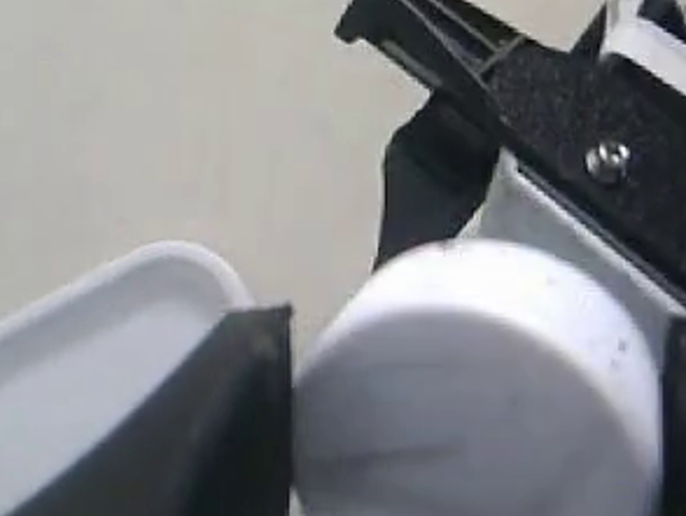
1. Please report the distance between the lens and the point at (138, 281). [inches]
17
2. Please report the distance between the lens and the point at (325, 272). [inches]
16
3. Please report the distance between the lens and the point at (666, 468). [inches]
5
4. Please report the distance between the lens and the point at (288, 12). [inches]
17
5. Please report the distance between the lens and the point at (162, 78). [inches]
17
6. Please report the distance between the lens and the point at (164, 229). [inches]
17
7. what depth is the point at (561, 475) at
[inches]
3
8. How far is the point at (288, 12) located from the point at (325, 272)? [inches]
4
